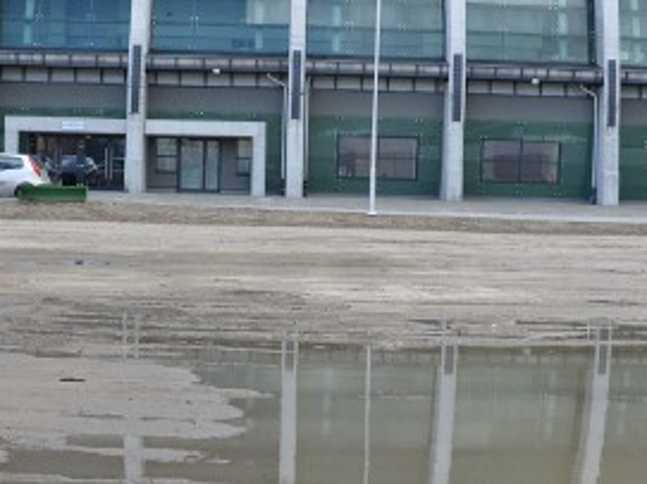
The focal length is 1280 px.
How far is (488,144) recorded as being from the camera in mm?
48760

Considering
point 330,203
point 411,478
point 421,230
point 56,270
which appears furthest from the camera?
point 330,203

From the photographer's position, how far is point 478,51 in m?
47.5

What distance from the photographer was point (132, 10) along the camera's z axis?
46231mm

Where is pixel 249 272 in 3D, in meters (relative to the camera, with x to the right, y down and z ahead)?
(-1.20, 0.50, 20.94)

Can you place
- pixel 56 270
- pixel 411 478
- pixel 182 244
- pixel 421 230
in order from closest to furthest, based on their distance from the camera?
pixel 411 478, pixel 56 270, pixel 182 244, pixel 421 230

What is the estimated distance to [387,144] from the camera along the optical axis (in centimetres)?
4861

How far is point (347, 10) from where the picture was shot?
4754cm

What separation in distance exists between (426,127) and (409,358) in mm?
36364

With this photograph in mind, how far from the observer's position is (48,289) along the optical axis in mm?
17776

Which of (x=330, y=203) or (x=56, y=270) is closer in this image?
(x=56, y=270)

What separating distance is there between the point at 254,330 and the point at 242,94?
113 ft

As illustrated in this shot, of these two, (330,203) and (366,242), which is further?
(330,203)

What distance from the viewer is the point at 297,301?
17.1 metres

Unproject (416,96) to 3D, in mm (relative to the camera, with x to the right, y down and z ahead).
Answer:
(3506, -5483, 48065)

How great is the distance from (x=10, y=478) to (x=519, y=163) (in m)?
42.4

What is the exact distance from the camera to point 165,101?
48076mm

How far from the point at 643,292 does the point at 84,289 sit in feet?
27.1

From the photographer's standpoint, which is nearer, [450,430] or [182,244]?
[450,430]

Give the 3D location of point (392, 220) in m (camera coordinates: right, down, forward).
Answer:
(1.87, -0.58, 34.55)

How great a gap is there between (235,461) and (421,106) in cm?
4067

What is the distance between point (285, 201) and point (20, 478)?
3678 cm

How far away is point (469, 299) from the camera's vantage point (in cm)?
1781
